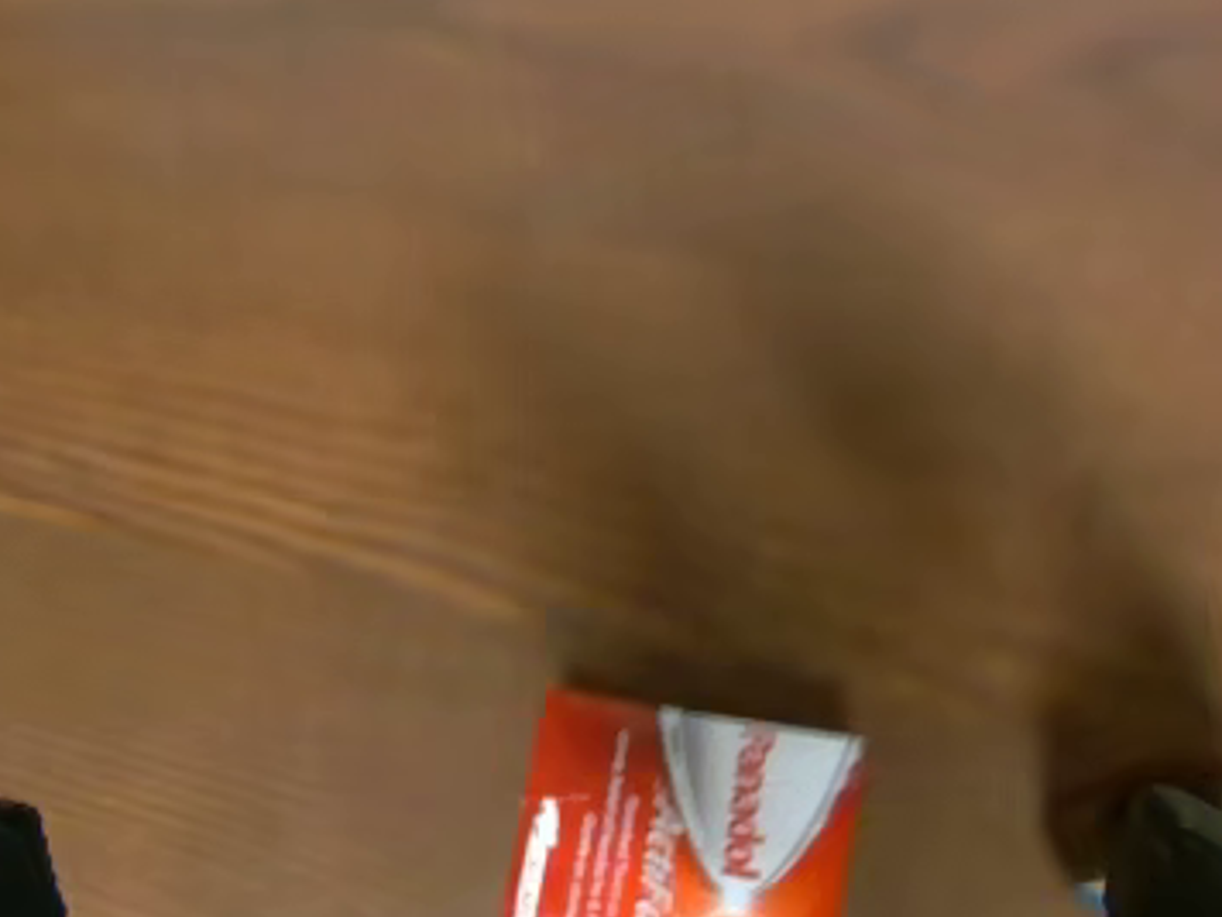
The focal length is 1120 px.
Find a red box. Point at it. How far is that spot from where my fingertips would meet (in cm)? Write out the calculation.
Where the fingertips would meet: at (543, 855), depth ≈ 9.5 cm
Red box: at (677, 880), depth ≈ 27.8 cm
Forward = object depth − fingertip depth = 27.8 − 9.5 = 18.3 cm
Right of the fingertips ≈ 3.2 cm
Down from the fingertips ≈ 7.1 cm
Straight-line distance = √(forward² + right² + down²) = √(18.3² + 3.2² + 7.1²) = 19.9 cm
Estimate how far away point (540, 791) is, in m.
0.292
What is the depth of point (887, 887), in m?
0.301
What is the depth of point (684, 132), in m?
0.422
